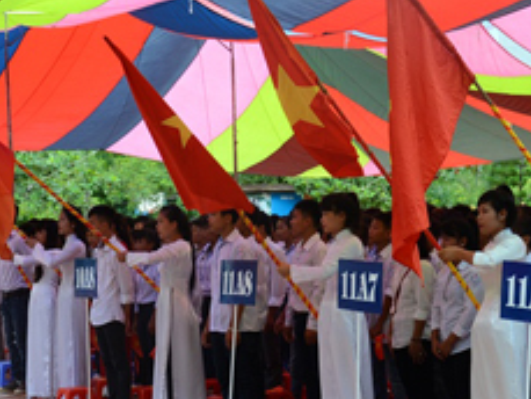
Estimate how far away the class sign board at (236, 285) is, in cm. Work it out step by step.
Edges: (238, 259), (238, 305)
True size ≈ 27.2 cm
Apparent size = 305 - 259 = 46 px
Focal length ≈ 1160 px
Distance from the camera = focal length × true size / apparent size = 1160 × 27.2 / 46 = 685.9 cm
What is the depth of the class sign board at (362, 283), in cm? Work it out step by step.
Edges: (359, 260), (359, 312)
True size ≈ 27.8 cm
Apparent size = 312 - 260 = 52 px
Distance from the camera = focal length × true size / apparent size = 1160 × 27.8 / 52 = 620.2 cm
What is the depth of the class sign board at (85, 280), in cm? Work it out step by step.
Edges: (85, 257), (85, 298)
True size ≈ 29.0 cm
Apparent size = 298 - 257 = 41 px
Distance from the camera = focal length × true size / apparent size = 1160 × 29.0 / 41 = 820.5 cm
